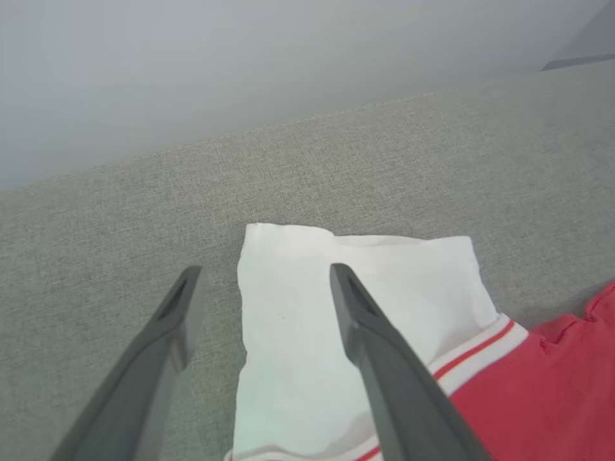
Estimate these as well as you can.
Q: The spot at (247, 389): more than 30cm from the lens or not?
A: No
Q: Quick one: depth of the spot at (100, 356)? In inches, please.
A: Approximately 6.7in
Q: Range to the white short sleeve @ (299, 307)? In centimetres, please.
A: Approximately 18.8cm
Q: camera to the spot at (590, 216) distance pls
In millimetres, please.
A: Approximately 249mm
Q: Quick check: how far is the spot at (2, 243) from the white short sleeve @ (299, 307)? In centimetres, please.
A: Approximately 20.3cm
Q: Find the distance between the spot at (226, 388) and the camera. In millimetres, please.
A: Approximately 172mm
